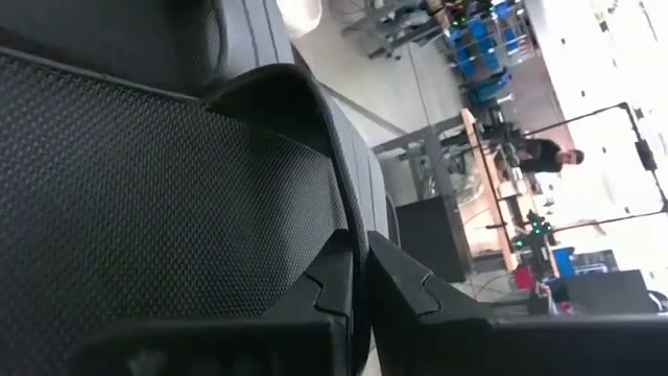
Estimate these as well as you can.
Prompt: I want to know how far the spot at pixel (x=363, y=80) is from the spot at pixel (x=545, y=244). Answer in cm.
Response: 205.8 cm

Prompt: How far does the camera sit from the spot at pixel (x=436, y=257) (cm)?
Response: 232.3 cm

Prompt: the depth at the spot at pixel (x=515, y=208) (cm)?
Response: 271.7 cm

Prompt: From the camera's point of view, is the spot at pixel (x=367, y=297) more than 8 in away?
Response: no

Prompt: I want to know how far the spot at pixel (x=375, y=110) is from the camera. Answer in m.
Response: 3.232 m

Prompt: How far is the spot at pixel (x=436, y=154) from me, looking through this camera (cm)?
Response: 278.7 cm

